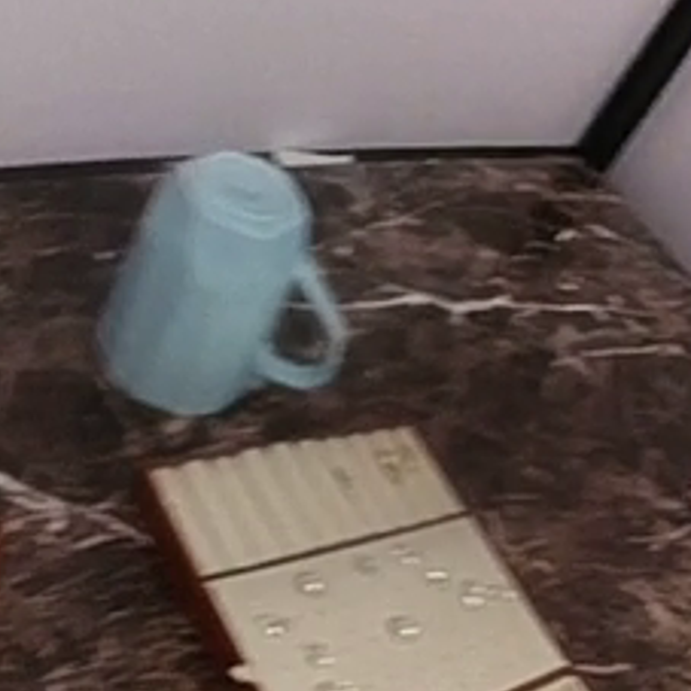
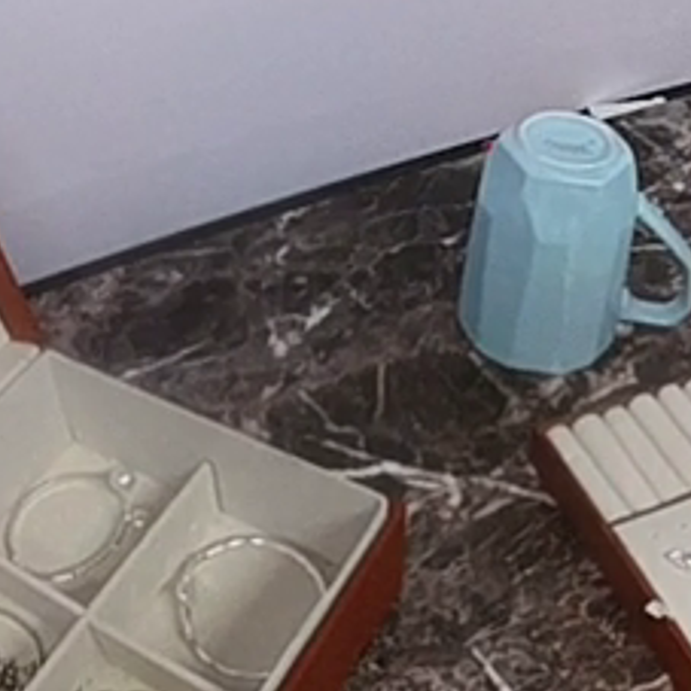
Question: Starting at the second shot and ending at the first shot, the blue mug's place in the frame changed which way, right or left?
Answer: left

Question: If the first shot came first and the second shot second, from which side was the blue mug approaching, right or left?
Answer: left

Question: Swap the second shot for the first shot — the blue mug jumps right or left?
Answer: left

